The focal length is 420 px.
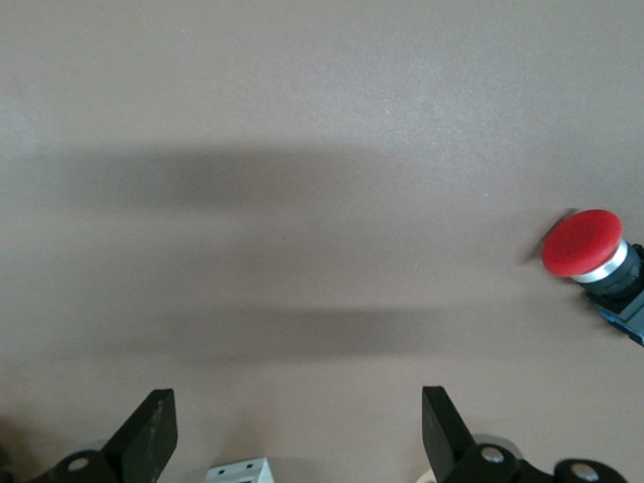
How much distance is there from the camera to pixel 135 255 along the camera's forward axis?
8.69 inches

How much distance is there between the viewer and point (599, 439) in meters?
0.244

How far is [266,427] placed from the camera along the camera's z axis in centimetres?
24.4

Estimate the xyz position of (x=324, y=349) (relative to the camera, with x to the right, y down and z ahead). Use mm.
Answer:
(1, 60, 233)

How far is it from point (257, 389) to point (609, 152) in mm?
224

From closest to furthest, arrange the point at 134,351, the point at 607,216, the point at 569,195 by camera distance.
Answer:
the point at 607,216 → the point at 569,195 → the point at 134,351

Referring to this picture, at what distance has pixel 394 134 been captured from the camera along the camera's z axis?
0.674 ft

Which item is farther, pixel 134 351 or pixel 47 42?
pixel 134 351

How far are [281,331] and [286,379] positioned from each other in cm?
2.9

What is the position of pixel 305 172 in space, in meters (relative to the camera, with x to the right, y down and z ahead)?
(-0.008, -0.034, 0.210)

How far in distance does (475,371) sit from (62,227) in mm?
237

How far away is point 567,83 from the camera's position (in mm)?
199

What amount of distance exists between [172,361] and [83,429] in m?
0.072

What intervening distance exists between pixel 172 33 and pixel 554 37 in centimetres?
18.0

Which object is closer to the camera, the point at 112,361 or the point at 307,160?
the point at 307,160

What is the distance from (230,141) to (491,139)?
12.9cm

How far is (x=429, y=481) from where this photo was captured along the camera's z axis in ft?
0.819

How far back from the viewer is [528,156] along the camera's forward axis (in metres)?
0.207

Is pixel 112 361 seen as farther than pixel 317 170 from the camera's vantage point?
Yes

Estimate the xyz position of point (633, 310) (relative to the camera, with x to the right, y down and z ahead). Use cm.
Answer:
(14.8, 3.3, 19.5)

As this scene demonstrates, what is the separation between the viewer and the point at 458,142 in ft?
0.676

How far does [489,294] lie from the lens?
0.736 ft

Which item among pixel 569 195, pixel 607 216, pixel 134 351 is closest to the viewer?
pixel 607 216
